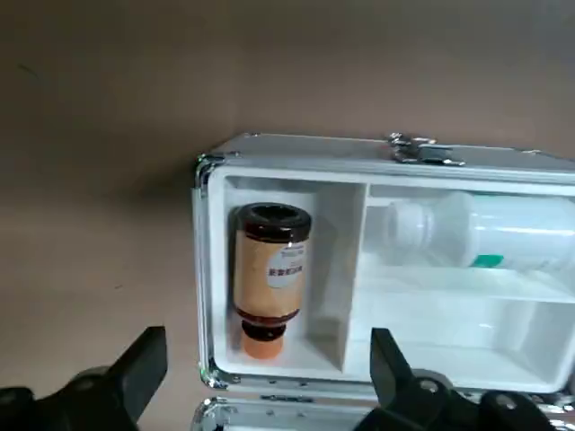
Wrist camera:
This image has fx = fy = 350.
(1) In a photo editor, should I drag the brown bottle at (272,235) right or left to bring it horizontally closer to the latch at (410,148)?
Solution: Right.
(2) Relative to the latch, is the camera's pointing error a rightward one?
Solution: No.
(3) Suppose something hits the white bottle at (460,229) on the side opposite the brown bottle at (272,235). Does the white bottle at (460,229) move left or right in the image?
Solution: Left.
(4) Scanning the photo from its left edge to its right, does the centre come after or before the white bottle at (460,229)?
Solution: Before.
